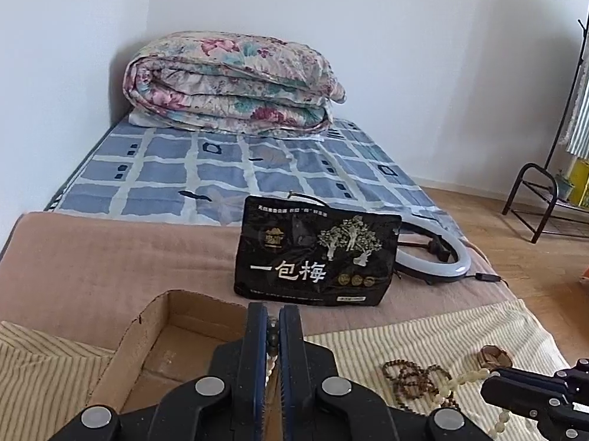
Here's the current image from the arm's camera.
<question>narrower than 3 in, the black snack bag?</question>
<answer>no</answer>
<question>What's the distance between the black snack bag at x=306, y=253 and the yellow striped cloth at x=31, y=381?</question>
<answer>15.9 in</answer>
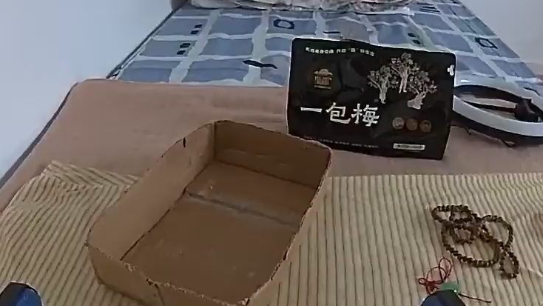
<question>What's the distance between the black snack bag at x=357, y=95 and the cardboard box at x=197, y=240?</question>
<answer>12.0 in</answer>
